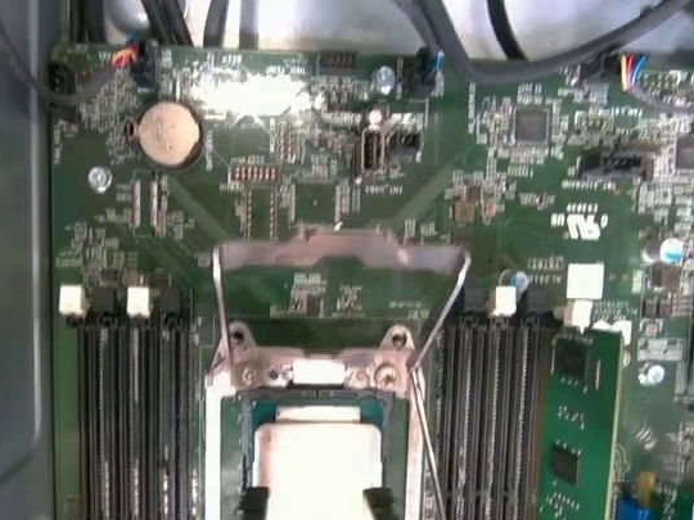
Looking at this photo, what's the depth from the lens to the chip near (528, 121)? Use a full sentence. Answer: The chip near (528, 121) is at a depth of 18 centimetres.
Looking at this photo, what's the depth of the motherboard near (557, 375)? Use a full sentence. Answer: The motherboard near (557, 375) is at a depth of 17 centimetres.
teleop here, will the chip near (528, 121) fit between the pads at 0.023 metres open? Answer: Yep.
